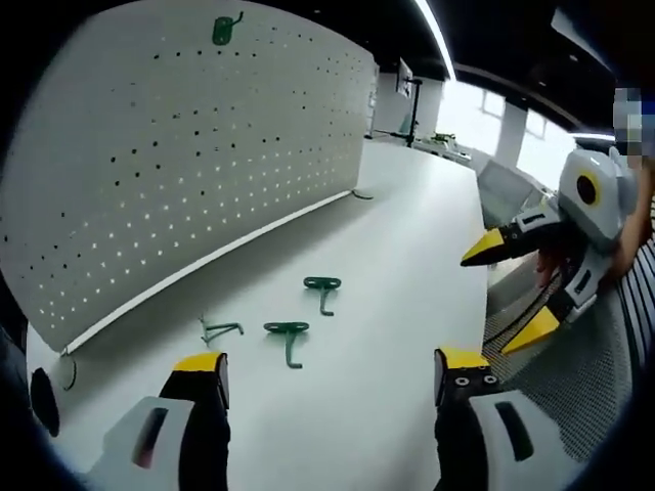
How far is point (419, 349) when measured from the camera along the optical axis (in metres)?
0.201

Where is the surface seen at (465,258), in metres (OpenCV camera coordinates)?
(0.124, 0.005, 0.170)

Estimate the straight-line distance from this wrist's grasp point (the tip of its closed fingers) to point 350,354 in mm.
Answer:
89

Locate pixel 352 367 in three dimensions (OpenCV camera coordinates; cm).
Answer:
(2.2, 10.9, 18.3)

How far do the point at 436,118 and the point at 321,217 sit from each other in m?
4.933

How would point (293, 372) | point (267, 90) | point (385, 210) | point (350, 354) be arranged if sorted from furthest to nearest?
point (385, 210), point (267, 90), point (350, 354), point (293, 372)

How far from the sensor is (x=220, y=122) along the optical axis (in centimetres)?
20.3

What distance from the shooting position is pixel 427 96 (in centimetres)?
354.1

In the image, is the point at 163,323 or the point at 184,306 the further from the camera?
the point at 184,306

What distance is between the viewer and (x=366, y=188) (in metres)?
0.579

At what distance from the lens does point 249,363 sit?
0.573ft

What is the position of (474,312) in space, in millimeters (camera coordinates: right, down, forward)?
(201, 84, 244)

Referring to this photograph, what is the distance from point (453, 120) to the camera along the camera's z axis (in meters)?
3.470

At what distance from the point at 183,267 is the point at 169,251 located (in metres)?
0.035

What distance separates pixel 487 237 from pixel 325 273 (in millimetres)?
201

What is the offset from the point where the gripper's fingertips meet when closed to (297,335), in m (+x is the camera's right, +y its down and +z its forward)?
(-0.030, 0.034, 0.083)

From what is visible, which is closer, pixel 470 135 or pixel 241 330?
pixel 241 330

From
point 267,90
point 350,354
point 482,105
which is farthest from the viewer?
point 482,105

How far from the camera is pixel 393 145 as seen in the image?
5.230ft

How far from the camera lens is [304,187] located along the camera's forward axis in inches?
15.32

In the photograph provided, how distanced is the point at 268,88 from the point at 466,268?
0.420 metres

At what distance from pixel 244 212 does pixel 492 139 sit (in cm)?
522.2

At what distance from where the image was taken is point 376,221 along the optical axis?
42.4 cm

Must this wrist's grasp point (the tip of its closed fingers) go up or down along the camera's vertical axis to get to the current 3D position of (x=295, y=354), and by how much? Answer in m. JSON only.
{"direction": "down", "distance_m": 0.047}

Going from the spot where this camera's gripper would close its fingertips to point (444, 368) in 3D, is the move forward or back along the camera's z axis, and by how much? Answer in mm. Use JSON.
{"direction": "back", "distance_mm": 46}

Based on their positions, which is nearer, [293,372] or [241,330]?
[293,372]

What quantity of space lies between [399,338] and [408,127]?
210.4 centimetres
